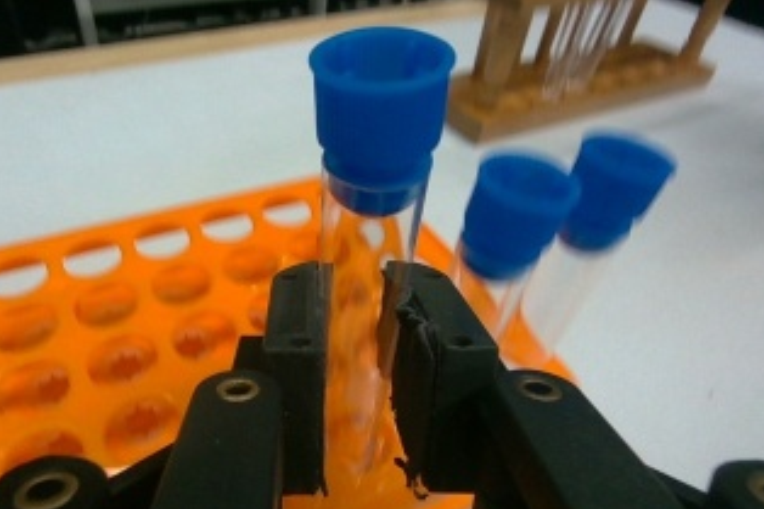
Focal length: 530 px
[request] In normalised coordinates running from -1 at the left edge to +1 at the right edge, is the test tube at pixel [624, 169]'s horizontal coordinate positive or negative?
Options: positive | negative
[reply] positive
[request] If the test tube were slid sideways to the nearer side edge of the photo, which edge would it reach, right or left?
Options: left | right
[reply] right
